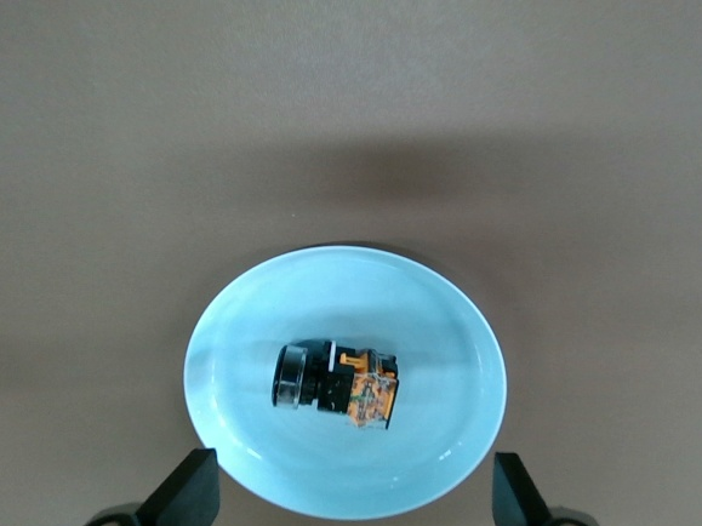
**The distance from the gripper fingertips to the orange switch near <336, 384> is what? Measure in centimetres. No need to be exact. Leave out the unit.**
9

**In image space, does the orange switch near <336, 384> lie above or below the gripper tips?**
above

